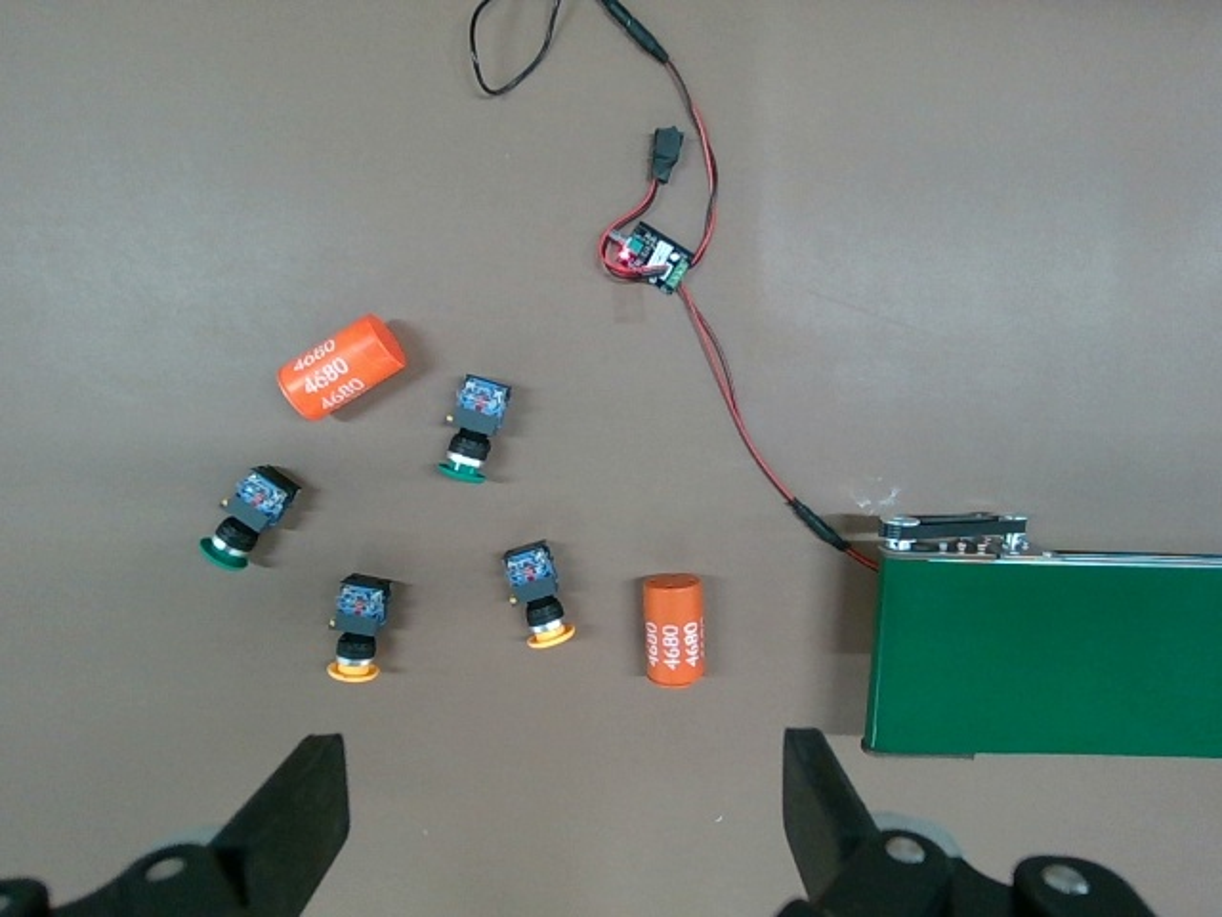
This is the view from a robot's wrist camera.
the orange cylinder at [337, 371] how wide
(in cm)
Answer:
Approx. 4.5 cm
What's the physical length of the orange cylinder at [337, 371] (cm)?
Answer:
Approx. 8.7 cm
